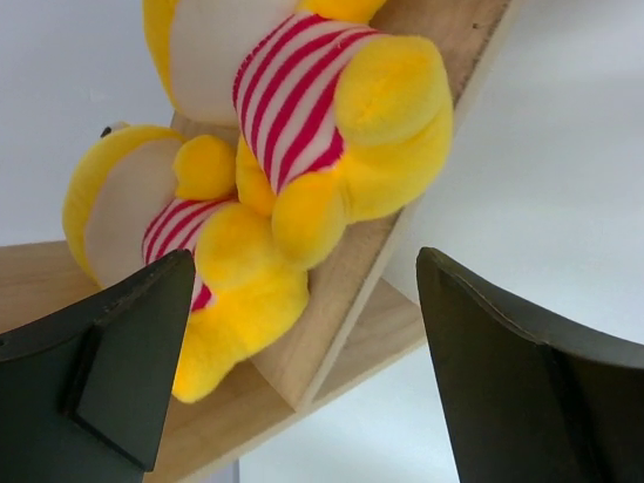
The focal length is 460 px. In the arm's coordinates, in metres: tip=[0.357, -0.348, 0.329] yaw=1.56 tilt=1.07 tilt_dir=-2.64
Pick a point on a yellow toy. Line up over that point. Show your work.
Yellow toy: pixel (149, 192)
Going straight down, the gripper lands at: (556, 225)
Gap right in the image ≈ -0.130 m
Gap up in the image ≈ 0.026 m
Image right, in the arm's axes = (cos(yaw), sin(yaw)) = (cos(1.56), sin(1.56)) = (0.011, 1.000)
Image up, in the arm's axes = (-sin(yaw), cos(yaw)) = (-1.000, 0.011)
Move = gap right · image right + gap up · image up = -0.130 · (0.011, 1.000) + 0.026 · (-1.000, 0.011) = (-0.027, -0.130) m
New position = tip + move = (0.357, -0.348) + (-0.027, -0.130) = (0.330, -0.478) m
Length of the move = √((-0.027)² + (-0.130)²) = 0.133 m
Already lined up (within 0.02 m)? 0.133 ≥ 0.02, so no
